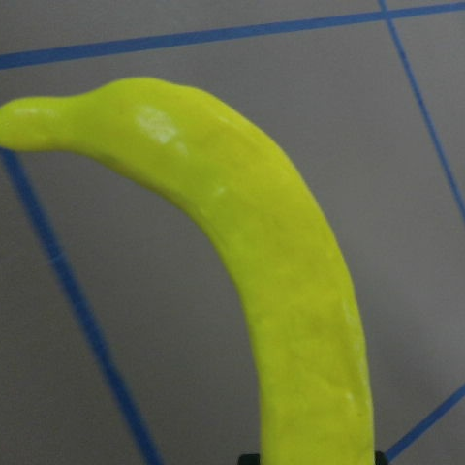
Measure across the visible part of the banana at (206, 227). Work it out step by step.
Physical size ≈ 13.1 cm
Endpoints: (92, 91), (372, 426)
Size in the image = √((372 - 92)² + (426 - 91)²) = 437 px
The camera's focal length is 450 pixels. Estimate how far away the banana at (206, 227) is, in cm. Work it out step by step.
Depth = focal length · physical size / size in the image = 450 · 13.1 / 437 = 13.5 cm
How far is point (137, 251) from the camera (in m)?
0.328
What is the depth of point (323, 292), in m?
0.125
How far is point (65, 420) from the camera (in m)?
0.289
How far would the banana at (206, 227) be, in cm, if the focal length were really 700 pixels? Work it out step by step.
Depth = focal length · physical size / size in the image = 700 · 13.1 / 437 = 21.0 cm
